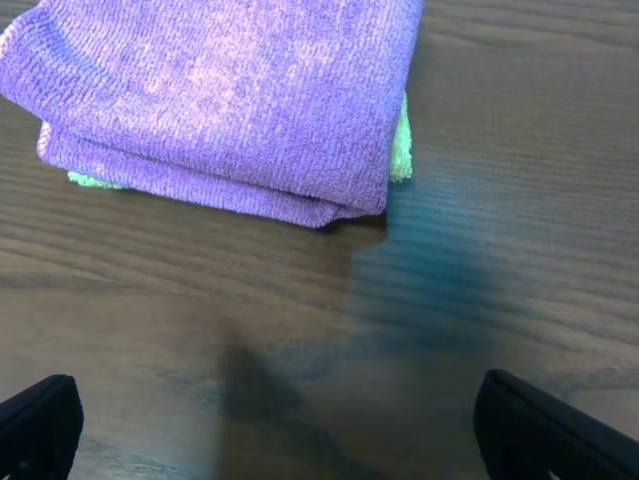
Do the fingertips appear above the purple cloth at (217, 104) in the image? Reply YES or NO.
NO.
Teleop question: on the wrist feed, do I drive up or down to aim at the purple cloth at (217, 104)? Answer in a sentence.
In the camera picture, the vertical way to aim at the purple cloth is up.
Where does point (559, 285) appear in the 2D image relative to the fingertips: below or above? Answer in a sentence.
Point (559, 285) appears above the fingertips in the 2D image.
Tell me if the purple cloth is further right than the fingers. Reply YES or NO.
NO
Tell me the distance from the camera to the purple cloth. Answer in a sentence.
In camera coordinates, the purple cloth has a depth of 15 cm.
